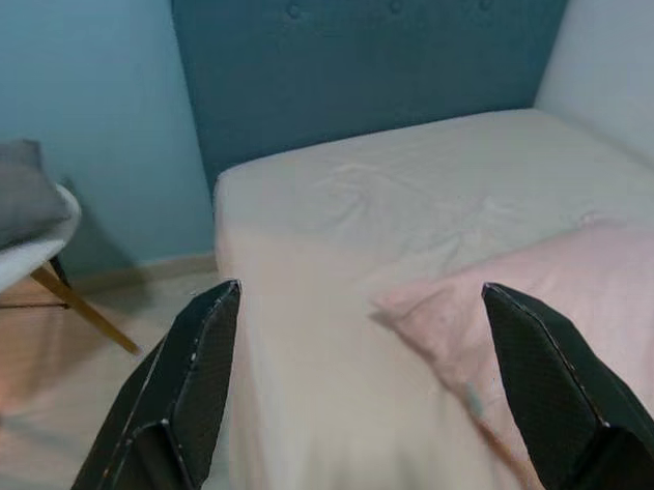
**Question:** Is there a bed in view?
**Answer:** Yes, there is a bed in view.

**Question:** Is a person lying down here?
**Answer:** No, nobody is lying down here.

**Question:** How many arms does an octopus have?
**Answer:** An octopus has eight arms.

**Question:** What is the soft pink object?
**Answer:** The soft pink object is a pillow.

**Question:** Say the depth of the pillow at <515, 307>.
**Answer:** That's 9.8 centimetres.

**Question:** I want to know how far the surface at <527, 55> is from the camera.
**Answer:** I'd say 101.4 centimetres.

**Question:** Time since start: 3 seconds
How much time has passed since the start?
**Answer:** 3 seconds have passed since the start.

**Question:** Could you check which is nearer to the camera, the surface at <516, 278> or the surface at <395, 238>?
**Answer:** Should be the surface at <516, 278>.

